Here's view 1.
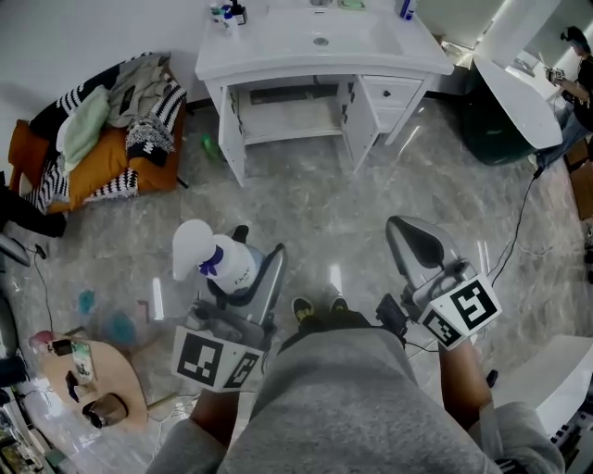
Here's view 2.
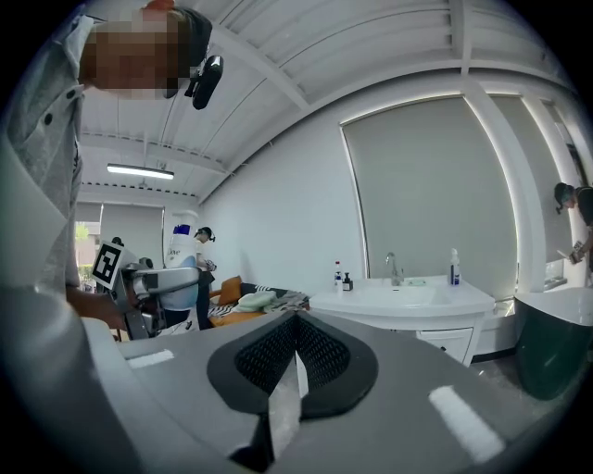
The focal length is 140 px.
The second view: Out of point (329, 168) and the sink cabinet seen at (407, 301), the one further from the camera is point (329, 168).
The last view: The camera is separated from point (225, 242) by 2.5 m.
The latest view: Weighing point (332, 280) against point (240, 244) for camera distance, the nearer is point (332, 280).
